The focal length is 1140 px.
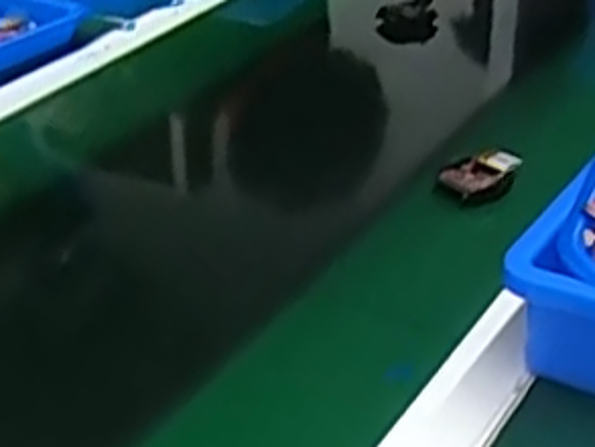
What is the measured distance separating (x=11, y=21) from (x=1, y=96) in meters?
0.132

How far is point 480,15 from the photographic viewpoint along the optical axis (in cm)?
183.1

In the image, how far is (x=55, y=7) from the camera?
3.171 feet

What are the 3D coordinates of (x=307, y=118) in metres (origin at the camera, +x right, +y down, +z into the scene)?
(0.016, -0.171, 1.875)

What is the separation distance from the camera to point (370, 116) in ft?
6.106

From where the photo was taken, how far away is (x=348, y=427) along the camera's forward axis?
51.9 centimetres

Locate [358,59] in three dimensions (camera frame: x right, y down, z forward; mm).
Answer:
(94, -254, 1784)

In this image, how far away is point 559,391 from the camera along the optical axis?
54.6cm

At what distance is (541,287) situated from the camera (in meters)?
0.509

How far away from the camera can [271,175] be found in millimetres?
1944

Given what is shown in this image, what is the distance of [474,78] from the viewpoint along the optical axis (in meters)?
1.935

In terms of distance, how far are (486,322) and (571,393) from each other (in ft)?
0.169

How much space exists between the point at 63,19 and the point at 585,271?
0.583 m

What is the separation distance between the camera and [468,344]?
1.865ft

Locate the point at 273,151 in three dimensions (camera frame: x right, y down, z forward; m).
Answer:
(-0.042, -0.121, 1.917)
